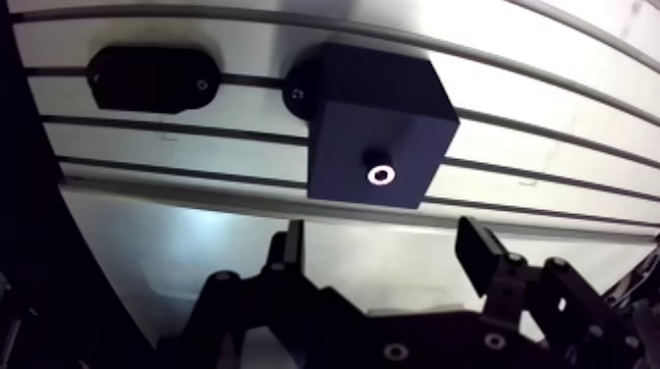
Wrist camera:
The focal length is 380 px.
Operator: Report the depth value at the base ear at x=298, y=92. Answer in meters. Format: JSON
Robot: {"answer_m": 0.249}
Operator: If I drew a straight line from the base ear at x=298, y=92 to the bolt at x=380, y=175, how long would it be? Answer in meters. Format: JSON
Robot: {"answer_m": 0.082}
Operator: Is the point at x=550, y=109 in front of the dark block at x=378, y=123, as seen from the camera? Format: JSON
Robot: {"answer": false}
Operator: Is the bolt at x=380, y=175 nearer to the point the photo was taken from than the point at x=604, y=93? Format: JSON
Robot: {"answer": true}
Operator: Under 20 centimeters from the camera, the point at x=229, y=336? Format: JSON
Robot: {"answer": true}
